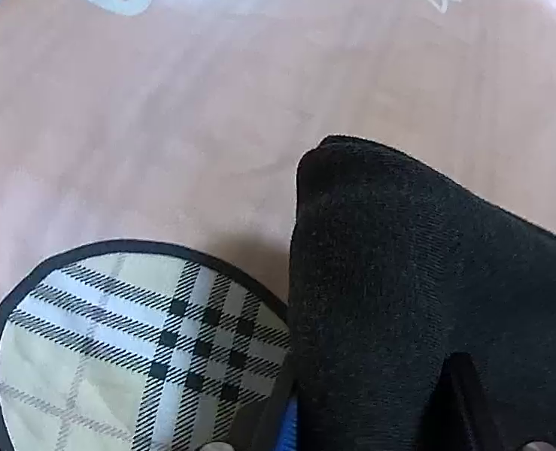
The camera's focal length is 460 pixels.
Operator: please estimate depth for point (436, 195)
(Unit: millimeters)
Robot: approx. 124 millimeters
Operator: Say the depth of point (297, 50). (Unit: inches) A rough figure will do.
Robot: approx. 9 inches
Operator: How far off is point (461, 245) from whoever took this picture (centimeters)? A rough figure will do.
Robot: approx. 12 centimeters
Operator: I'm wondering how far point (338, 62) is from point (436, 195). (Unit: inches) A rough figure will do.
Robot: approx. 6 inches
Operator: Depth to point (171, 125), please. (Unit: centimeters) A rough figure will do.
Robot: approx. 19 centimeters
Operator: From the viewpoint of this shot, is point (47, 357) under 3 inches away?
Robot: no
